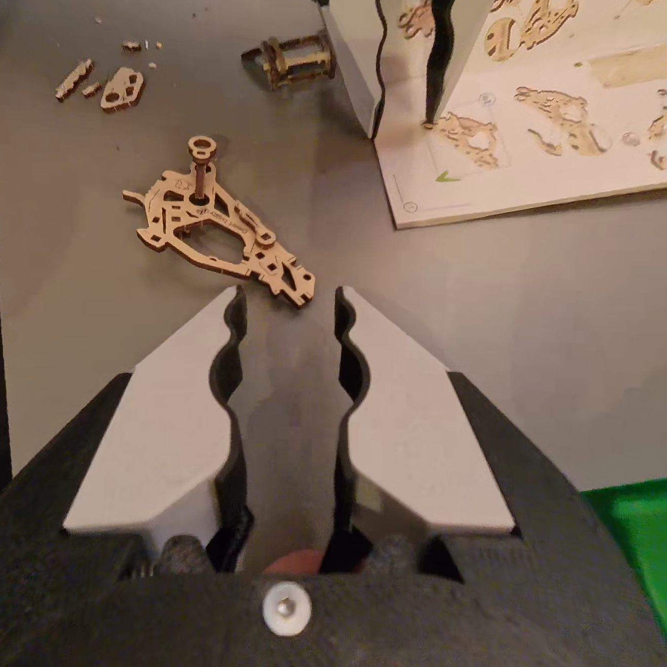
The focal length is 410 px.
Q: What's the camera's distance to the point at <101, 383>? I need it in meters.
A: The camera is 0.160 meters from the point at <101, 383>.
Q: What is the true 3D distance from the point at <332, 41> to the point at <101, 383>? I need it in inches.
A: They're about 6.8 inches apart.
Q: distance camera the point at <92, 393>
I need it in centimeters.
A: I'd say 15.8 centimeters.
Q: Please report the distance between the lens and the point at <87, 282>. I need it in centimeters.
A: I'd estimate 17.7 centimeters.
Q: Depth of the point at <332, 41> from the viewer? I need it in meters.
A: Somewhere near 0.168 meters.
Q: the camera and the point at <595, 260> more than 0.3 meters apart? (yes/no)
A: no
